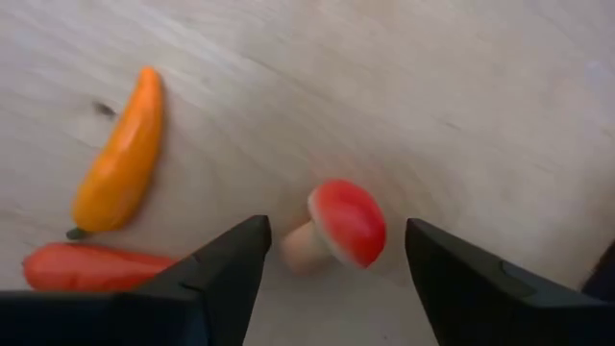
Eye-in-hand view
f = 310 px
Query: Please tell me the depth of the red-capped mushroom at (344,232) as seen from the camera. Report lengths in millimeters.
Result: ~86 mm
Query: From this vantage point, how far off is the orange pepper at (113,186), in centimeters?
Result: ~8.6 cm
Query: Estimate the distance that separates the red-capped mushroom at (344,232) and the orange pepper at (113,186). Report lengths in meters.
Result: ~0.065 m
